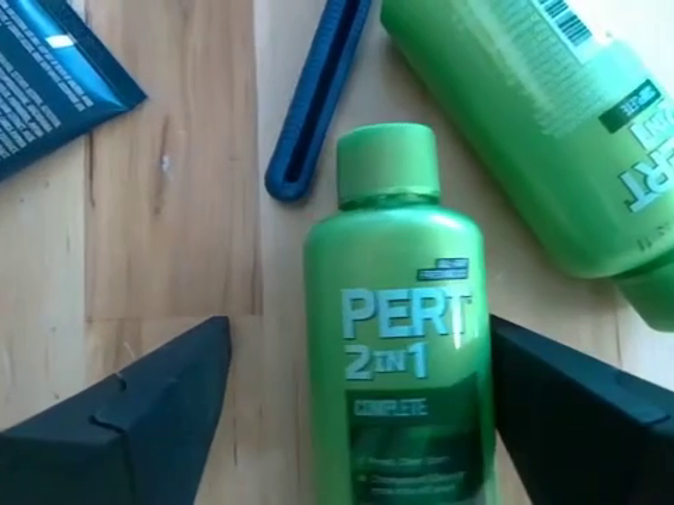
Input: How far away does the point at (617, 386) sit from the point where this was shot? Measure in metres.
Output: ~0.071m.
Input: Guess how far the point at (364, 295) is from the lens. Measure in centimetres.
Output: ~8.4cm.
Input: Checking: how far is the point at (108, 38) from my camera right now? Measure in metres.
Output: ~0.111m.
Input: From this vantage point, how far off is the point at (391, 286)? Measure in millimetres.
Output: ~83mm.
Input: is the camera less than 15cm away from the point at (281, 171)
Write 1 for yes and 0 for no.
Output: 1
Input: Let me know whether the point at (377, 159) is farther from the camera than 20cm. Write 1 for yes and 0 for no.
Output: 0
